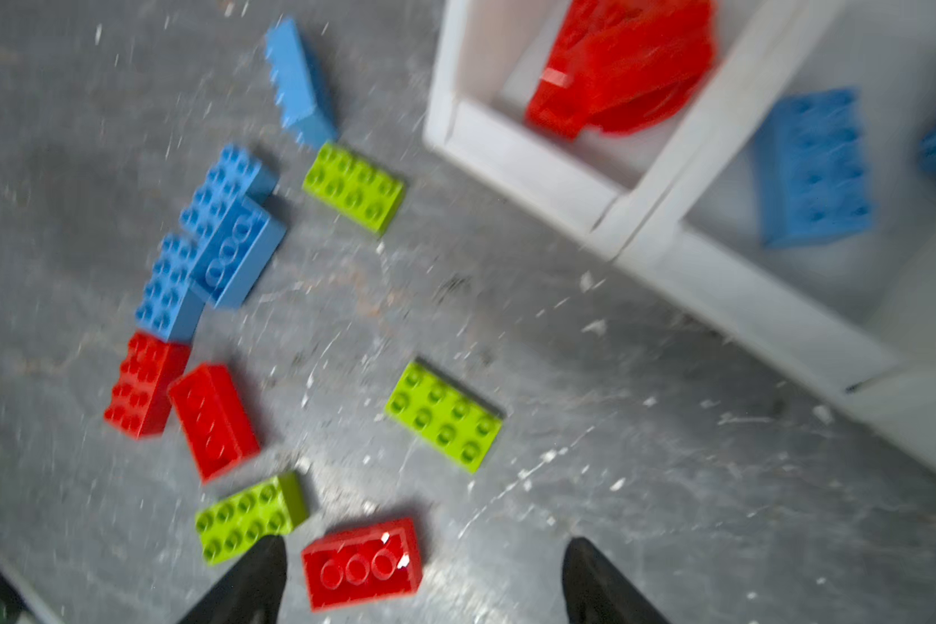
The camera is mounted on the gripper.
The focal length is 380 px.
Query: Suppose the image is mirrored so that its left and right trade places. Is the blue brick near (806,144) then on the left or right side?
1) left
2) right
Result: 1
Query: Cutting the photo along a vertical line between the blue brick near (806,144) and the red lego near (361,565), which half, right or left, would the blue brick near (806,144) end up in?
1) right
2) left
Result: 1
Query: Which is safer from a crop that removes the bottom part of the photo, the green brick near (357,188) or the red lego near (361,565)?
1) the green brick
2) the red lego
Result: 1
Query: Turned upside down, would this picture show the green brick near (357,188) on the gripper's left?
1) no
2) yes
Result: 1
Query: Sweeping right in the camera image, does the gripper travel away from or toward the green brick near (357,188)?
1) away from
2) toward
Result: 1
